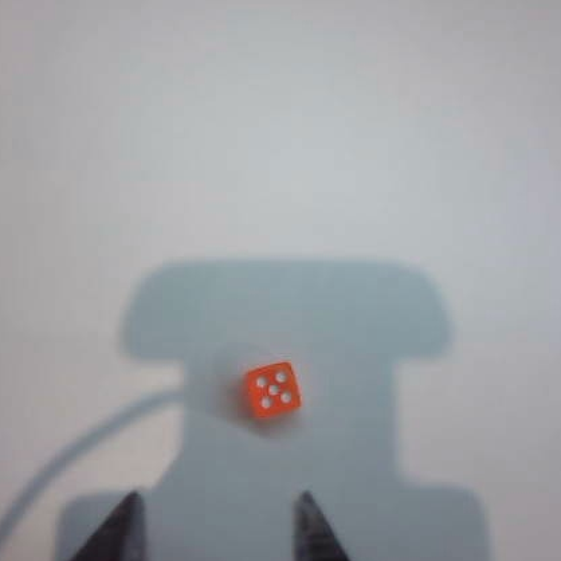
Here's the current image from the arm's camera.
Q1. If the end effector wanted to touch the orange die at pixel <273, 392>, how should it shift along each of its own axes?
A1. right by 0.7 centimeters, then down by 2.3 centimeters, then forward by 4.6 centimeters

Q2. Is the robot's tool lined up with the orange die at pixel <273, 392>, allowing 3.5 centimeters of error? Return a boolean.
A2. true

